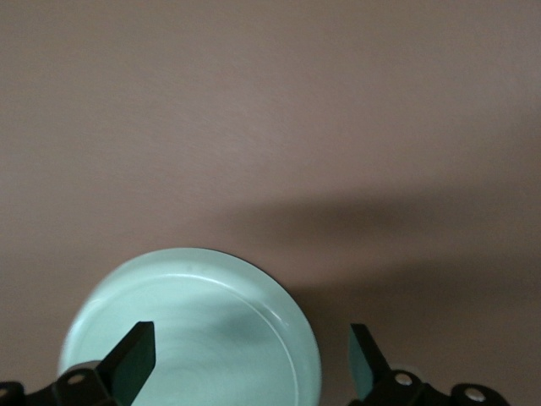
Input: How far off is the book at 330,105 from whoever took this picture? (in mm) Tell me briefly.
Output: I can't find the book in this picture.
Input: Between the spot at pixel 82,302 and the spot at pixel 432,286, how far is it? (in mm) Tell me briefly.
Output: distance from the spot at pixel 432,286 to the spot at pixel 82,302 is roughly 239 mm
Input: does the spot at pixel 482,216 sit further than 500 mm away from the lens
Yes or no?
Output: no
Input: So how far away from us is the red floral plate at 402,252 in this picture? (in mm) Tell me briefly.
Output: There isn't a red floral plate in this view.
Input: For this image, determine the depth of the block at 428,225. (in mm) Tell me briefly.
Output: This photo doesn't show any block.
